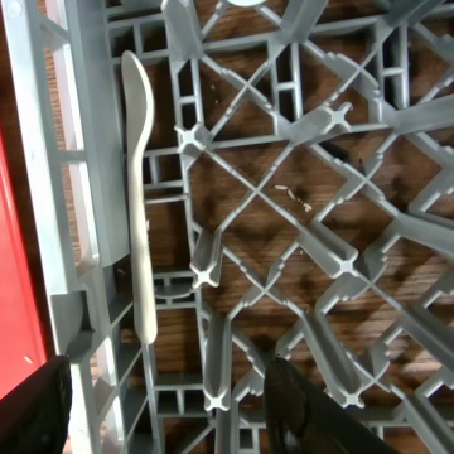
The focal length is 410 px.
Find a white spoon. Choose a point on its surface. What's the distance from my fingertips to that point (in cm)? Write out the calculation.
Where the fingertips would meet: pixel (166, 375), depth ~ 9.5 cm
White spoon: pixel (139, 98), depth ~ 21.8 cm
Ahead = object depth - fingertip depth = 21.8 - 9.5 = 12.3 cm
Right of the fingertips ~ -1.5 cm
Down from the fingertips ~ -10.2 cm
Distance = sqrt(ahead**2 + right**2 + down**2) = sqrt(12.3**2 + (-1.5)**2 + (-10.2)**2) = 16.0 cm
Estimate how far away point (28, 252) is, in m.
0.260
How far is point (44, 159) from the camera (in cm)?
15.4
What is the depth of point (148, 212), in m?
0.247
